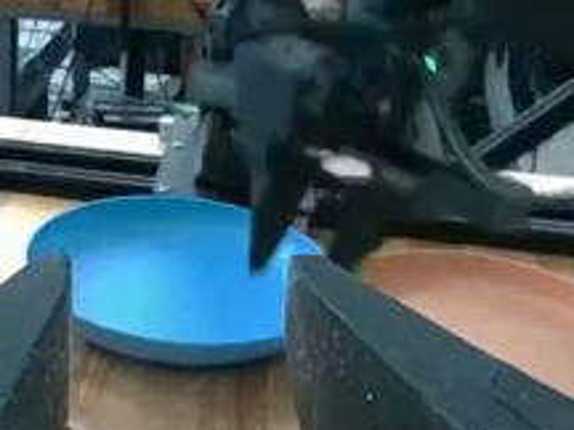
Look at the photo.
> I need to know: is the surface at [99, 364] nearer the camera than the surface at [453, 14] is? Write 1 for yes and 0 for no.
0
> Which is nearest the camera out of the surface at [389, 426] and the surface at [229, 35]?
the surface at [389, 426]
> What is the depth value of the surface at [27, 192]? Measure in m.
0.681 m
